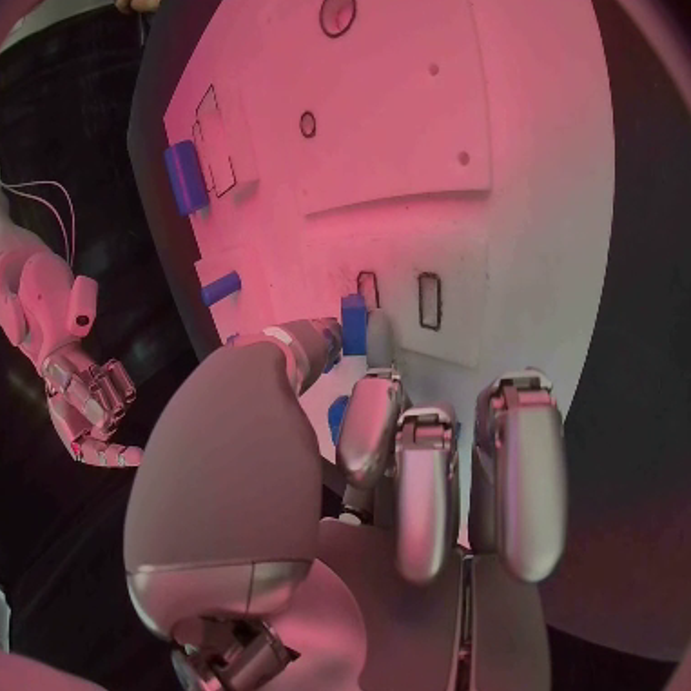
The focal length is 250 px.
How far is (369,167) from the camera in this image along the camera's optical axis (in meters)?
0.108

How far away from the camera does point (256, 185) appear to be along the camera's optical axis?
172mm

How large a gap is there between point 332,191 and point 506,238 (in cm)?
8.9

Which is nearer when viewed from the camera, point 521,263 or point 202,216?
point 521,263

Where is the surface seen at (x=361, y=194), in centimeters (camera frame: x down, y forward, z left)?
(-6.1, 11.7, -0.9)

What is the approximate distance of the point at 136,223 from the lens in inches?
28.35

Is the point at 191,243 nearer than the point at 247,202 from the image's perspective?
No

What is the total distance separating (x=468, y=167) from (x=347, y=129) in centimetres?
5.9

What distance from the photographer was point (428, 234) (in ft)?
0.357

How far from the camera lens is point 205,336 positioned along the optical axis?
44.7cm

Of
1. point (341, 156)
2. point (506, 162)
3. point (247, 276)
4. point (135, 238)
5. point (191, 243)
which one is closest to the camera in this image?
point (506, 162)

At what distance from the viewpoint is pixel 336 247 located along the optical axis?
145mm

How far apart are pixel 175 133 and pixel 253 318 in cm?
20.5

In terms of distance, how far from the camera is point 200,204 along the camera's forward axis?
20.9 centimetres

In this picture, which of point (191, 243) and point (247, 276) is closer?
point (247, 276)

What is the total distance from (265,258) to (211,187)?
0.264 feet

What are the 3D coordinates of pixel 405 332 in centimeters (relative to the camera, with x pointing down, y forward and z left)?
(-0.6, 13.9, -3.4)

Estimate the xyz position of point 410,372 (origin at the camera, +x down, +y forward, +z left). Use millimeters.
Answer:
(14, 156, -42)

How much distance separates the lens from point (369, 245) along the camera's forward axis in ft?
0.427

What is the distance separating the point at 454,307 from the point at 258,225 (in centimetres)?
16.0

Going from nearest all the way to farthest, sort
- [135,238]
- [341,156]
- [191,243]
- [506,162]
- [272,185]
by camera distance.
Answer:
[506,162]
[341,156]
[272,185]
[191,243]
[135,238]

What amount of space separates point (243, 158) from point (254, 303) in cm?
11.3

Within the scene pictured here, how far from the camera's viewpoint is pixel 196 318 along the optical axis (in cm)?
43.9
